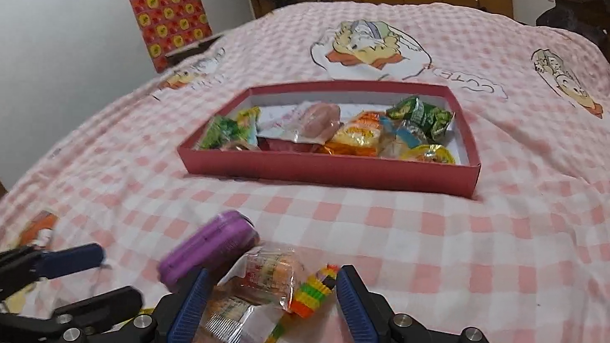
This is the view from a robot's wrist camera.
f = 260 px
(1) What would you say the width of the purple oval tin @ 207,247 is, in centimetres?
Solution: roughly 2.2 centimetres
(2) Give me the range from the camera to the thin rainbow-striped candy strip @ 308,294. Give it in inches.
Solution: It's roughly 4.2 inches from the lens.
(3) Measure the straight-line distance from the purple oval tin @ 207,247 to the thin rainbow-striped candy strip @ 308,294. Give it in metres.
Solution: approx 0.053 metres
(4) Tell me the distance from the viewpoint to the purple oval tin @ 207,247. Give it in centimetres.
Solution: Approximately 12.1 centimetres.
